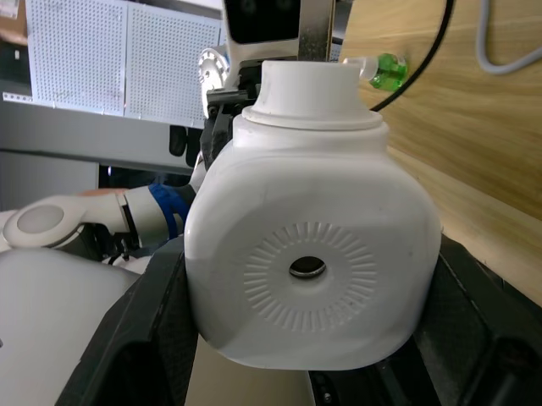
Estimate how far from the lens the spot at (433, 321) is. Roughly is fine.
3 inches.

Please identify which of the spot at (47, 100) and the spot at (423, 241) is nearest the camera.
The spot at (423, 241).

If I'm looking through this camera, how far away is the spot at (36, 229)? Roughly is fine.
11 inches.

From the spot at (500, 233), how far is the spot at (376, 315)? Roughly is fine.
9 inches.

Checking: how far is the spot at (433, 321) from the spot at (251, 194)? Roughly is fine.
2 inches.

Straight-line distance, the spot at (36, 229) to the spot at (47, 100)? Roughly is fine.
59 inches.

